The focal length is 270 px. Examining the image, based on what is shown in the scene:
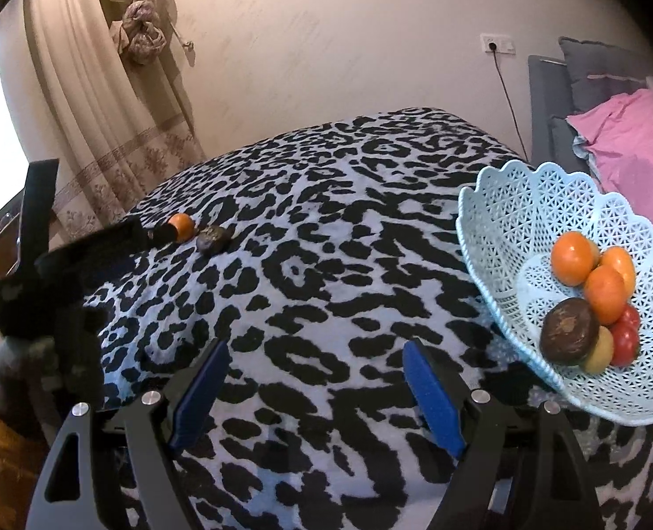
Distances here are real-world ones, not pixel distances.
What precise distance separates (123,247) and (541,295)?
29.0 cm

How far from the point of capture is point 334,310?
19.3cm

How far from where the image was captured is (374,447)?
0.375ft

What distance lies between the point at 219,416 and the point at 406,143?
0.400 m

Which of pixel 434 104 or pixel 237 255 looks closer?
pixel 237 255

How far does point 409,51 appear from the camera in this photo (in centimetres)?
85.2

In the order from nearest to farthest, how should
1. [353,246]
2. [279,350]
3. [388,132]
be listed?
[279,350]
[353,246]
[388,132]

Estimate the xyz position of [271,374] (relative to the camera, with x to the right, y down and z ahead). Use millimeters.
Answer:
(-36, 72, 166)

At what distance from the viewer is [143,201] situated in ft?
1.712

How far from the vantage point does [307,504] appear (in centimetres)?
9.7

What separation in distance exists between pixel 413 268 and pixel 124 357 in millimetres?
280

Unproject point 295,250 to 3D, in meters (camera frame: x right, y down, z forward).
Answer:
(-0.029, -0.014, 0.252)

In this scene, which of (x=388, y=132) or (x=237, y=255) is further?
(x=388, y=132)

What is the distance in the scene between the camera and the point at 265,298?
218 mm

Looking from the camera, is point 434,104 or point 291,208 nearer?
point 291,208

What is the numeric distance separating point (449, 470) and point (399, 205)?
0.232m

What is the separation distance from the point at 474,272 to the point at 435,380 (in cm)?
6.0

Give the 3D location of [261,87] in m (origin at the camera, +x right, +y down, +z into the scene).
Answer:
(-0.286, -0.815, 1.025)

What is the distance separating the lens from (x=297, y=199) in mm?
322

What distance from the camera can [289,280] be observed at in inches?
8.89

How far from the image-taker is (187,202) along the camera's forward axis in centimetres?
41.6

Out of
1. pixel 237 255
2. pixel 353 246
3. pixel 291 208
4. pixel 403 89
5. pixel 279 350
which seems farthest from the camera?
pixel 403 89

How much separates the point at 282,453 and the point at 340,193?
26.3cm
